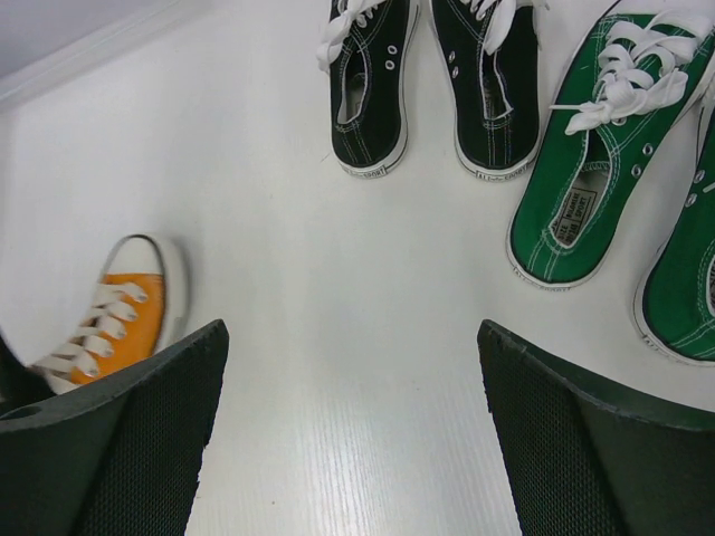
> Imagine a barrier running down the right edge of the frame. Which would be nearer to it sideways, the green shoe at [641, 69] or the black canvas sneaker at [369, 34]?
The green shoe
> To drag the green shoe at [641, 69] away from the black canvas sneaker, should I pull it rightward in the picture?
Yes
